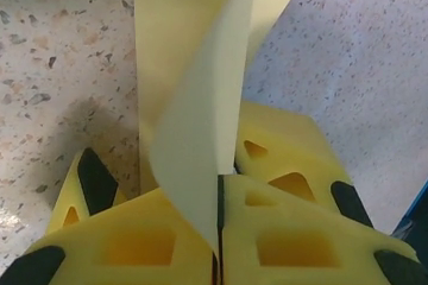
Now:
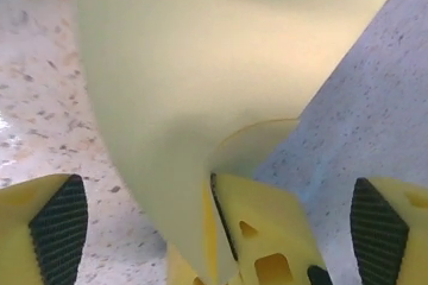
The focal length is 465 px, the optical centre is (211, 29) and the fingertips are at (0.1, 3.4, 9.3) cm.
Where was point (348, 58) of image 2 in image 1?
[326, 10]
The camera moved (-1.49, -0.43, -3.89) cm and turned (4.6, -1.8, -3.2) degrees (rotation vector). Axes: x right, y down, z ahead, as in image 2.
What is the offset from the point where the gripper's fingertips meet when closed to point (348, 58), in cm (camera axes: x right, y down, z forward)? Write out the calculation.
Same point in image 1: (326, 10)
Lens distortion: small
Without the rotation = (326, 10) rotated by (-4.6, 1.8, 3.2) degrees = (342, 54)
Parallax in x = 342 - 348 = -6 px, too small to triangulate
Depth: about 24.5 cm
Right of the camera = (x - centre x) * depth / focal length = (348 - 211) * 24.5 / 465 = 7.2 cm
Down from the camera = (y - centre y) * depth / focal length = (58 - 29) * 24.5 / 465 = 1.5 cm
From the fingertips = (right, down, depth) - fingertips = (7.2, 1.5, 24.5) - (0.1, 3.4, 9.3) = (7.1, -1.9, 15.2) cm
Between the fingers? no
